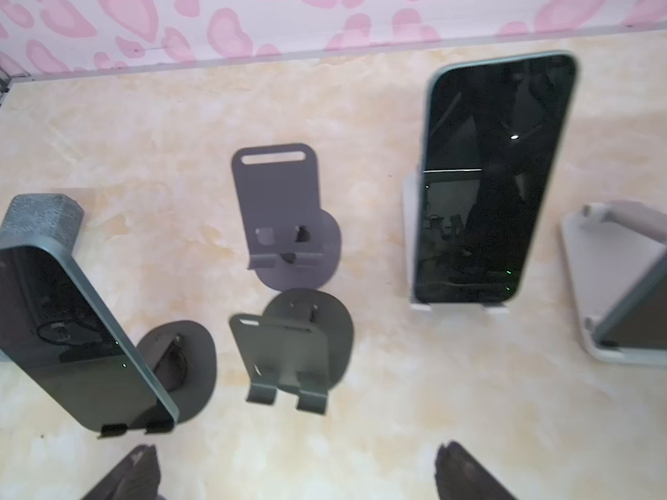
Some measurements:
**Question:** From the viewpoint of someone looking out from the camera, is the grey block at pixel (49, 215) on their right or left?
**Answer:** Left.

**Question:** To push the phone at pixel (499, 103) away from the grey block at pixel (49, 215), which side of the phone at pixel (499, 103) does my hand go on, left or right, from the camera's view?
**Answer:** Left.

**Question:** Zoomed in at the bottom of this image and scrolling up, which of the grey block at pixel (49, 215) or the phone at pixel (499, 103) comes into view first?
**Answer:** The grey block.

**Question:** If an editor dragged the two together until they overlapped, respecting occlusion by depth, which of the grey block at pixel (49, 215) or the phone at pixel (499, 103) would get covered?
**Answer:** The grey block.

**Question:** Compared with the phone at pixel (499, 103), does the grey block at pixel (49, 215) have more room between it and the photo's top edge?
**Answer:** Yes.

